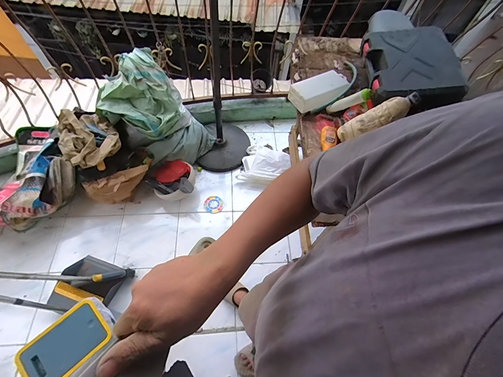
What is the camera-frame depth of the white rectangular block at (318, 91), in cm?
92.7
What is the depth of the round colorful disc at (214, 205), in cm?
151.4
